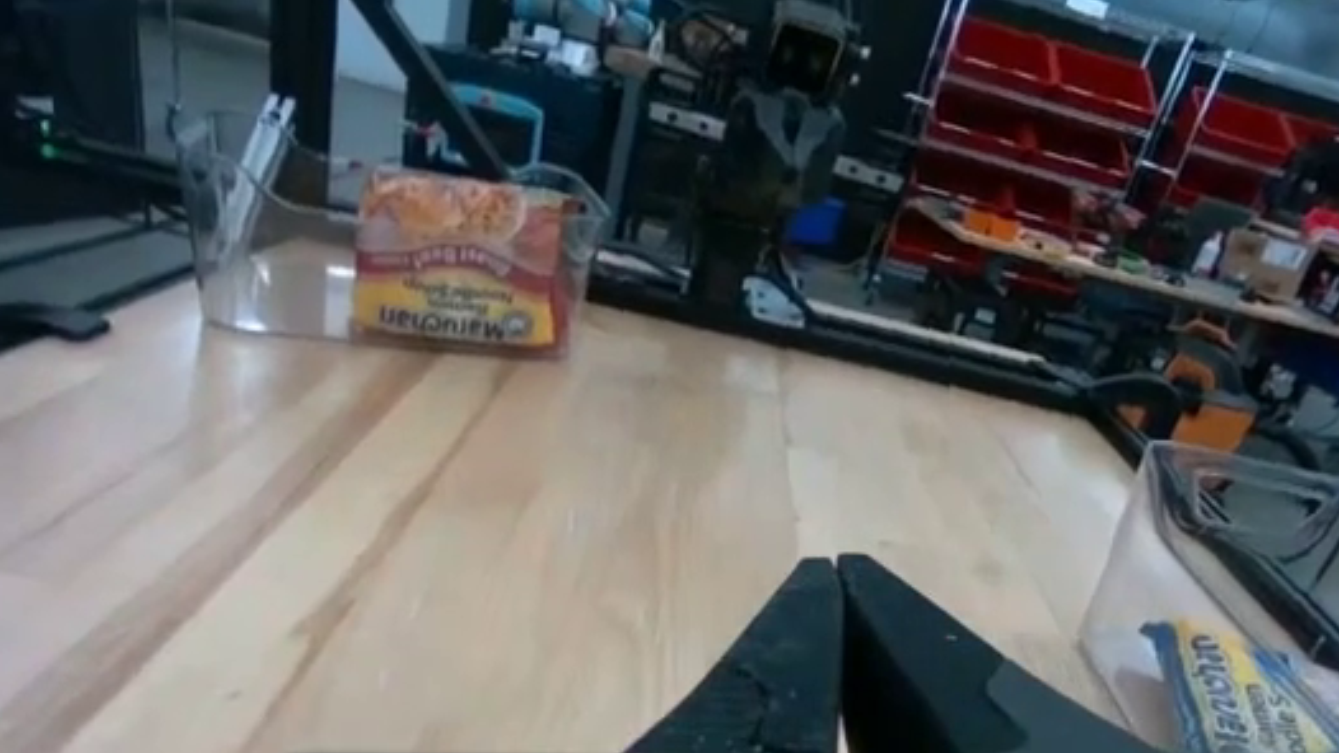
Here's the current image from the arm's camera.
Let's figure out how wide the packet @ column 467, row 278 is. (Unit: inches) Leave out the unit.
5.2
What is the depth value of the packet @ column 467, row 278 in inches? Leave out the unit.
20.4
